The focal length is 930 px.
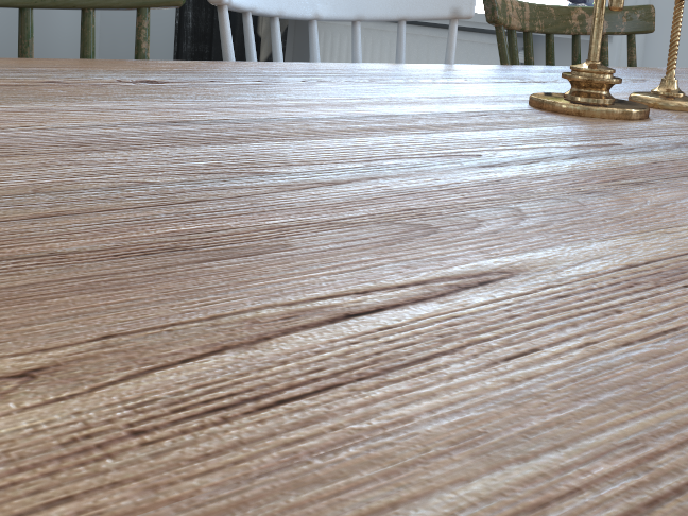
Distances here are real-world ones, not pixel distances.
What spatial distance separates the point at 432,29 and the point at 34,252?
2824 mm

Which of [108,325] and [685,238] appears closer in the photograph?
[108,325]

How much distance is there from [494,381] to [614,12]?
149cm

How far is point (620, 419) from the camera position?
0.75 feet

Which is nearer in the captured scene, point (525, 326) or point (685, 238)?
point (525, 326)

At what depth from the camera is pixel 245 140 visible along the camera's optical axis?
22.6 inches

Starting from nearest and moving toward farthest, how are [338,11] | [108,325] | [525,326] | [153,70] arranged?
1. [108,325]
2. [525,326]
3. [153,70]
4. [338,11]

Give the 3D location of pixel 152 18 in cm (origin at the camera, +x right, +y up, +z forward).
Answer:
(-92, 114, 438)

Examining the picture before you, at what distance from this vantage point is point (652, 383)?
0.25 metres

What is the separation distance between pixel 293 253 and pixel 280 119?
1.11 ft

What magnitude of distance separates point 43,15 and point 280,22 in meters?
1.78

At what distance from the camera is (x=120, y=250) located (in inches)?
13.2

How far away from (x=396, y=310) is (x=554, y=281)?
0.24 ft

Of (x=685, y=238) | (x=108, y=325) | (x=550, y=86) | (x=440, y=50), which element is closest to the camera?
(x=108, y=325)

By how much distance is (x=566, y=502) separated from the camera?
0.63 feet

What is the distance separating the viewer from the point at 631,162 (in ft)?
2.00

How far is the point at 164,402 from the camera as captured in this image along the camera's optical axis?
0.72 feet

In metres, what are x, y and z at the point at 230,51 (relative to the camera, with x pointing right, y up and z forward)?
(-0.13, 0.24, 1.07)

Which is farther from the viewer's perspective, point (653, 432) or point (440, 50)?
point (440, 50)

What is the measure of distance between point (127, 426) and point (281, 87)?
0.67 meters

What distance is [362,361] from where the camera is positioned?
253mm

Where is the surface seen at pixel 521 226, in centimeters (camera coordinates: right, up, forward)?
(8, 1, 41)

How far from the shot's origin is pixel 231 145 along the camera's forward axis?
553 millimetres
